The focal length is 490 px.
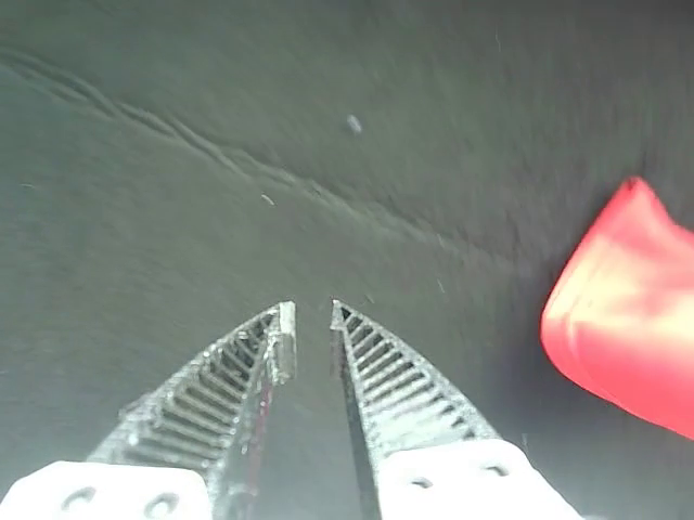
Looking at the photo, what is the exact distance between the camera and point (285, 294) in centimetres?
33.3

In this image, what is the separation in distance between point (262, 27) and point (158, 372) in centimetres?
25.5

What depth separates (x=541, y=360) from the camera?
0.975ft

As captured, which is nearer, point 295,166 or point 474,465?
point 474,465

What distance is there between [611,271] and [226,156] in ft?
0.852

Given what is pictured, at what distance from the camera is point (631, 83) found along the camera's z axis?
0.960ft

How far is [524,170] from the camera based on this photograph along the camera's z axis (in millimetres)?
312

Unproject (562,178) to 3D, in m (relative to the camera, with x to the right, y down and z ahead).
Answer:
(0.140, -0.046, 0.305)

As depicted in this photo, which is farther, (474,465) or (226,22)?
(226,22)

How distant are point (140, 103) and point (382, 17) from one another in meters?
0.189

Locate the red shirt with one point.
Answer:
[625,315]

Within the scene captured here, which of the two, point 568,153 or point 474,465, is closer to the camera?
point 474,465

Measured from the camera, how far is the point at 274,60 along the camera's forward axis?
35.4cm

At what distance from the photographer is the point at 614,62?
0.296 meters

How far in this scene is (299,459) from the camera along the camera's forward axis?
31.8 centimetres

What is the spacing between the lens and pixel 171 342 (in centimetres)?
34.2

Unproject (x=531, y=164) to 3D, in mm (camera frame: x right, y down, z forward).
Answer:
(124, -56, 310)
